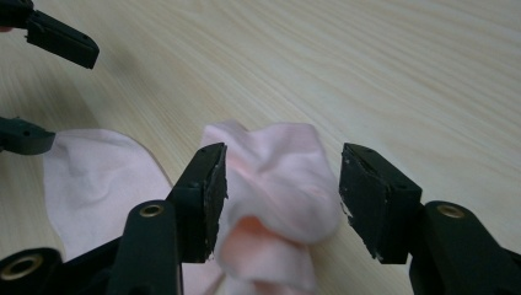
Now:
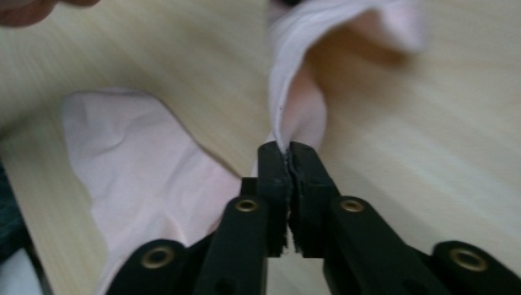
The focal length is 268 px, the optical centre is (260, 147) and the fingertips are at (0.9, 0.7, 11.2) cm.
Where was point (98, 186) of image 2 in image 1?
[75, 242]
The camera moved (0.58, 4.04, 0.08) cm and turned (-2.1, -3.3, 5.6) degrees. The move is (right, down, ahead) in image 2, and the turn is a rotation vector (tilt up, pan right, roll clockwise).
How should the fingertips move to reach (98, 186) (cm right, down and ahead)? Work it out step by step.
Same point in image 1: (75, 242)
Lens distortion: small
With the camera's turn undone = (75, 242) rotated by (2.1, 3.3, -5.6) degrees = (108, 244)
Parallax in y = 244 - 186 = 58 px
Pixels from centre = 244 - 147 = 97 px
Depth = (focal length * move down - pixels from centre * move ahead) / parallax = (268 * 4.04 - 97 * 0.08) / 58 = (1082.72 - 7.76) / 58 = 1074.96 / 58 = 18.5 cm
Right of the camera = (x - centre x) * depth / focal length = (98 - 260) * 18.5 / 268 = -11.2 cm
Down from the camera = (y - centre y) * depth / focal length = (186 - 147) * 18.5 / 268 = 2.7 cm
From the fingertips = (right, down, depth) - fingertips = (-11.2, 2.7, 18.5) - (0.9, 0.7, 11.2) = (-12.1, 2.0, 7.3) cm
Between the fingers? no
